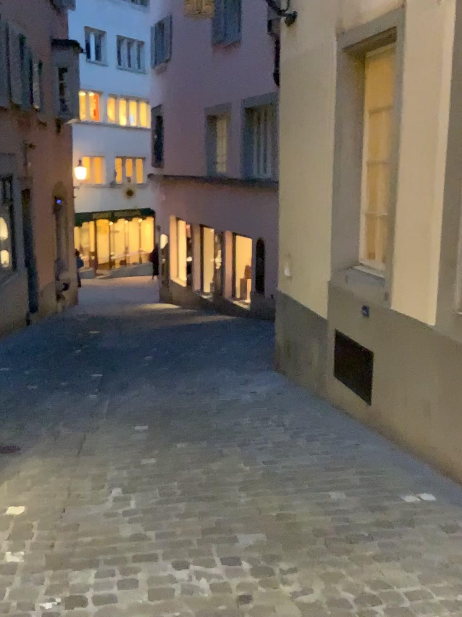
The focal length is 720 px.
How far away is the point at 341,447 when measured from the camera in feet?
15.4

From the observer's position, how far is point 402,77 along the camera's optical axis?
453cm

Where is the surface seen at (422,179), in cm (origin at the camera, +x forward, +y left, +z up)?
(432, -115, 77)

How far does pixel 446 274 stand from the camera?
13.5ft

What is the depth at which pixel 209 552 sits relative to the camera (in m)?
3.12

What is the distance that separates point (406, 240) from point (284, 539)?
84.7 inches

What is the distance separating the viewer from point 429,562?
296 cm

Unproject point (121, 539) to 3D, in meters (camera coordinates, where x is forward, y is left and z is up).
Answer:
(3.26, 0.49, -1.04)

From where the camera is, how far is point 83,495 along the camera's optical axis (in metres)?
3.83

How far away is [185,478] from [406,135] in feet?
8.14

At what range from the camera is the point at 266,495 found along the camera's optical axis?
3.83 metres

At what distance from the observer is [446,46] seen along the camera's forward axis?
3933 millimetres

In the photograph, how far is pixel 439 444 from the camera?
13.7ft

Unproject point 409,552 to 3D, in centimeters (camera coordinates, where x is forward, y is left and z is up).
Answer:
(306, -75, -103)
